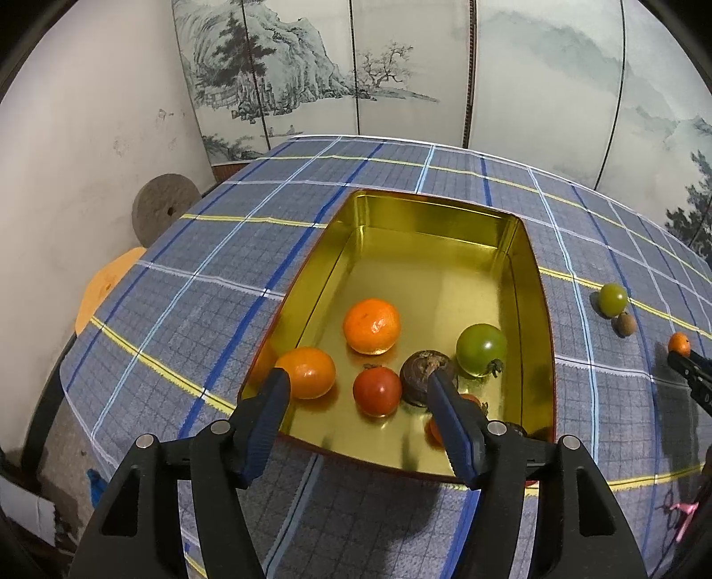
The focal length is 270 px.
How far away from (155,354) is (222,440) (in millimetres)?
207

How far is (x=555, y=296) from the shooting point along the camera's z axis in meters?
0.224

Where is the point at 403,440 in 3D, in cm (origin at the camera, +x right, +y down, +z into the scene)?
(3.1, 9.0, 15.9)

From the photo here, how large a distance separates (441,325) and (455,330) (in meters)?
0.012

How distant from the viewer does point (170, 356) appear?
205mm

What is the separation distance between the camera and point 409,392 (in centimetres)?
16.1

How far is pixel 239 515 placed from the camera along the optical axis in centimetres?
4.3

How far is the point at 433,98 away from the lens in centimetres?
69.4

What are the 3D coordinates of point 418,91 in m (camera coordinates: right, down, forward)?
(0.211, -0.711, 0.708)

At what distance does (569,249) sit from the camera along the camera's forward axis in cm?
26.9

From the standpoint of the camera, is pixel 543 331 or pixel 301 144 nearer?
pixel 543 331

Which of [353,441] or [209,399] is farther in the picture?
[209,399]

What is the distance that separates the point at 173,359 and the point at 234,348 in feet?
0.213

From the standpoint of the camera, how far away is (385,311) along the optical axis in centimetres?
18.4

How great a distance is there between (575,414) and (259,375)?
0.770 feet

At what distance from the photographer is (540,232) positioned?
29.1 cm

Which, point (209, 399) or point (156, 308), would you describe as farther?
point (156, 308)
